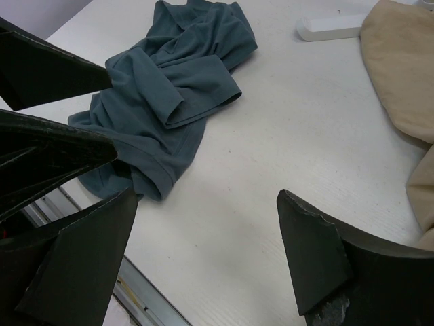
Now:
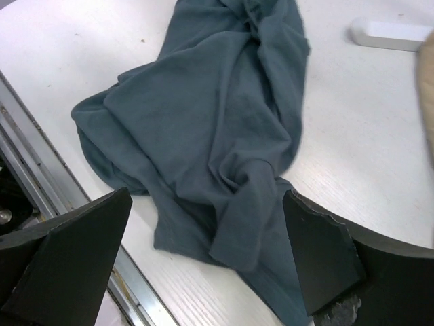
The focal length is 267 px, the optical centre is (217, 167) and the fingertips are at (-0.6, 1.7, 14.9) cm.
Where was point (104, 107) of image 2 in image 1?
[91, 122]
